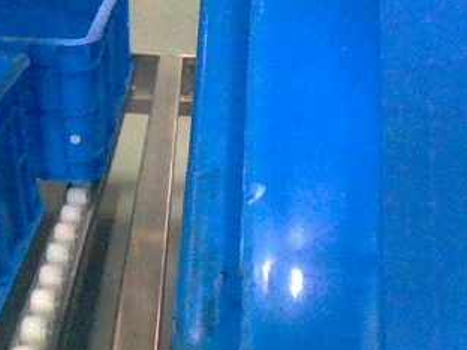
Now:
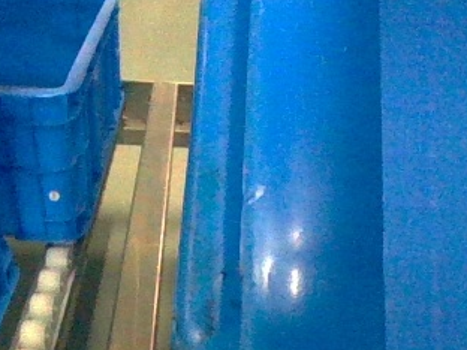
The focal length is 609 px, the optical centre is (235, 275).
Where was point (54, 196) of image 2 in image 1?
[75, 139]
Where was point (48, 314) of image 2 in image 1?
[70, 241]
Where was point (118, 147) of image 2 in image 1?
[127, 115]
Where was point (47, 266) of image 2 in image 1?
[68, 203]
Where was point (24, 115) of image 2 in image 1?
[51, 63]
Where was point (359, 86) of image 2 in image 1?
moved
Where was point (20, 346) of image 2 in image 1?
[46, 262]
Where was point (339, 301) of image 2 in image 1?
moved
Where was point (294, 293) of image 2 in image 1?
moved
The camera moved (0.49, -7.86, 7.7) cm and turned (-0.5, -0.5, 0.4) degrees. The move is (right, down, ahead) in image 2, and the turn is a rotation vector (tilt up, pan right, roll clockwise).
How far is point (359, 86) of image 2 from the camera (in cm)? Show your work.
In image 1: it moved, so can't triangulate
Estimated depth ≈ 7.2 cm
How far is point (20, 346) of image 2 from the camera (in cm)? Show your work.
In image 1: (46, 262)
Lens distortion: small
Corrected for the turn = (46, 262) rotated by (0.5, 0.5, -0.4) degrees = (52, 258)
Parallax in y = 258 - 346 = -88 px
Pixels from centre = 258 - 275 = -17 px
Depth = (focal length · move down - pixels from centre · move ahead) / parallax = (609 · (-7.86) - (-17) · 7.7) / (-88) = (-4786.74 - (-130.9)) / (-88) = -4655.84 / (-88) = 52.9 cm
